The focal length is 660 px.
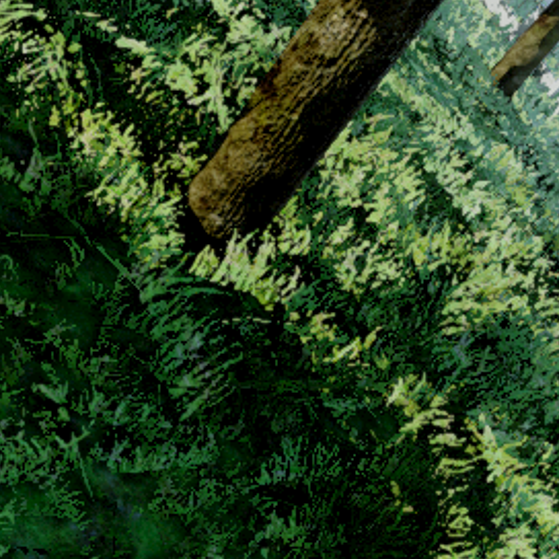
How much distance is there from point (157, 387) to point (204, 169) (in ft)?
9.00

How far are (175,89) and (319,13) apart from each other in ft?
11.9

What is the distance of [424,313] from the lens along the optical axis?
10.4 meters

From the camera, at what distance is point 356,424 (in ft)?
26.7

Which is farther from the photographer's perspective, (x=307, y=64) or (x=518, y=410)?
(x=518, y=410)

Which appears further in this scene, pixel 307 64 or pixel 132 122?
pixel 132 122

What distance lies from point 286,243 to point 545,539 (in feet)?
18.4

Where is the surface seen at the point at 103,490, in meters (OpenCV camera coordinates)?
(-1.41, 1.77, 5.64)

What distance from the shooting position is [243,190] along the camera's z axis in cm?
777

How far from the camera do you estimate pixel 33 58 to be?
863 cm

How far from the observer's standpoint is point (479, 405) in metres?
10.0

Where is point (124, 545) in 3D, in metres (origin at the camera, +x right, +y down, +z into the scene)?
(-1.21, 2.14, 5.34)

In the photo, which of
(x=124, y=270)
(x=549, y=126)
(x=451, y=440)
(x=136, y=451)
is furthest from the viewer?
(x=549, y=126)

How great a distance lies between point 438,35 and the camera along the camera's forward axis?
22.7 metres

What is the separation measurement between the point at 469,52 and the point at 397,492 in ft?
66.5

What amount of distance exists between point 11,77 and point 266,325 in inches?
142

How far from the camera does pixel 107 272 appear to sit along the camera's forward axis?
724 centimetres

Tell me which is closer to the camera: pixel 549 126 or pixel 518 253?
pixel 518 253

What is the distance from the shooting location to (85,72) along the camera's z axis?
8510 millimetres

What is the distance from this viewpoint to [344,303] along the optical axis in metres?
9.13

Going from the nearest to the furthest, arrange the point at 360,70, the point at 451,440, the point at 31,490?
1. the point at 31,490
2. the point at 360,70
3. the point at 451,440

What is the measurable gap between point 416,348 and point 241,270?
300cm

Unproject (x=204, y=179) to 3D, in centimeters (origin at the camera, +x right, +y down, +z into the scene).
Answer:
(-75, -104, 811)
